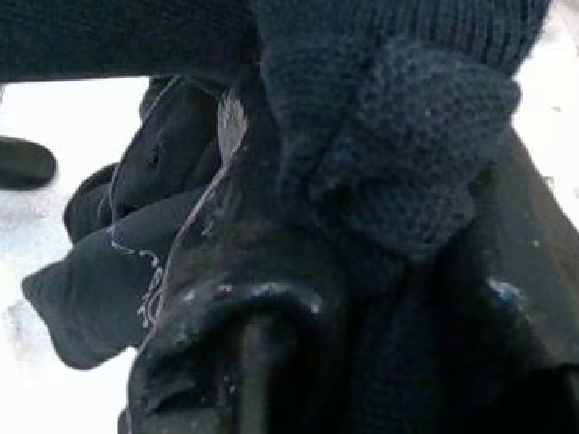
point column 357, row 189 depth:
58 mm.
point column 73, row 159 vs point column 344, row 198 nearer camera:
Point column 344, row 198.
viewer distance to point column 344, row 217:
59 mm.
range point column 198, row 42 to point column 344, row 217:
43 mm.
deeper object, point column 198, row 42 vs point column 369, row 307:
Point column 198, row 42.
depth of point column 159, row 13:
86 mm.
